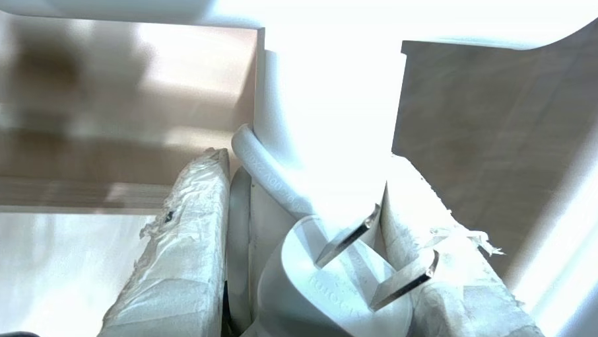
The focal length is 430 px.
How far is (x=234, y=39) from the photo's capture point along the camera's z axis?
479 millimetres

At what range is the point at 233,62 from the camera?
489 millimetres

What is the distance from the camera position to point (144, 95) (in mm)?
435

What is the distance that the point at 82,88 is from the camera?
0.40 metres

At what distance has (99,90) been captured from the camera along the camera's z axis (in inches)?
16.05

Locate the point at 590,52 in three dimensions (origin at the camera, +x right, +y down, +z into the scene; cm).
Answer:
(19.6, -7.8, 30.5)

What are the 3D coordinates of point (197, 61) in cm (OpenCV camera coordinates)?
(-11.1, -11.6, 46.3)

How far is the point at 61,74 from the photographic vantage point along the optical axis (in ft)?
1.26

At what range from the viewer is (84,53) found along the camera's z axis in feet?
1.30

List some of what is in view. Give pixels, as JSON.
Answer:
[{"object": "hair dryer", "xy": [332, 115]}]

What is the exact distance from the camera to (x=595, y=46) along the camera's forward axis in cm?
30.3
